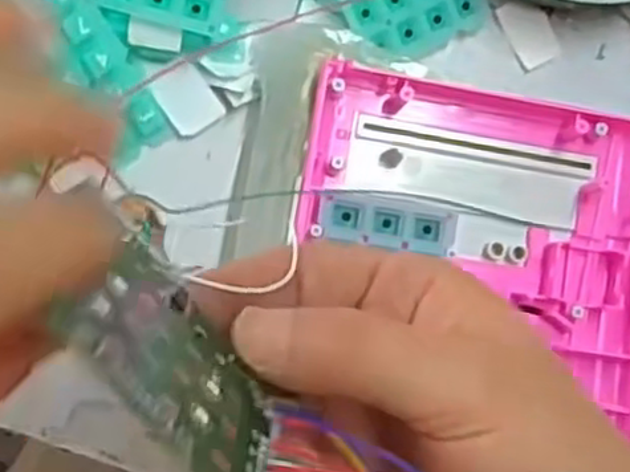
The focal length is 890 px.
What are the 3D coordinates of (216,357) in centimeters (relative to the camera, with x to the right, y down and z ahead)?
(-2.2, 2.7, 20.3)

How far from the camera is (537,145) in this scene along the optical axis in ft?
1.117

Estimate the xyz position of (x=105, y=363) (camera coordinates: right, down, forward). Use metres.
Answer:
(-0.036, 0.022, 0.153)

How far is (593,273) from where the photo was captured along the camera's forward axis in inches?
13.33

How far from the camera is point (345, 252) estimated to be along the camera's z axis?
0.789 feet

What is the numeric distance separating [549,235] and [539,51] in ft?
0.285

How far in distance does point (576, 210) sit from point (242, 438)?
20.2cm

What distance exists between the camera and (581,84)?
0.377 m

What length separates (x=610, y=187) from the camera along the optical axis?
0.339 m

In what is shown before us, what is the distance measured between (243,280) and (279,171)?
0.106 metres

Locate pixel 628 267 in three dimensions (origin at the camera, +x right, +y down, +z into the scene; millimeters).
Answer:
(118, 12, 335)

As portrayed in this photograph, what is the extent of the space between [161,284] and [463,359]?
0.236ft

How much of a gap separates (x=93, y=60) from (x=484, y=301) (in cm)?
17.5

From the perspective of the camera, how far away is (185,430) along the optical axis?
160mm

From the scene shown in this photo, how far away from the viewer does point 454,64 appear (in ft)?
1.212

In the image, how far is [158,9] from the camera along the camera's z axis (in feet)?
1.100

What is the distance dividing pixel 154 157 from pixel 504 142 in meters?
0.138

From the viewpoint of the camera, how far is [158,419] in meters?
0.155
